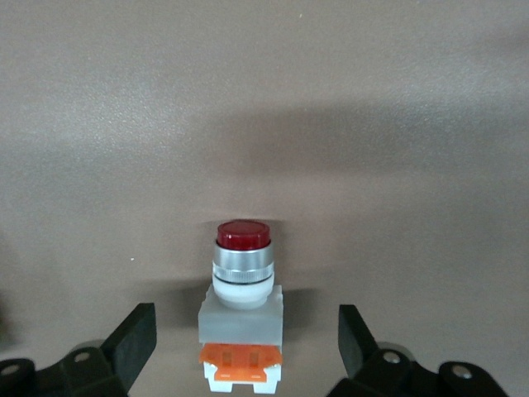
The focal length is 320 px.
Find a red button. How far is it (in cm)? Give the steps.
Location: (241, 235)
Edge pixels: (217, 235), (269, 235)
Size in pixels = 269 - 217 = 52 px
Actual size ~ 2.3 cm
Distance from the camera = focal length * actual size / size in pixels = 320 * 2.3 / 52 = 14.2 cm
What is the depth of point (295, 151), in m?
0.150
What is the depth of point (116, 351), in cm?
11.5
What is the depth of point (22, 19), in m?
0.137
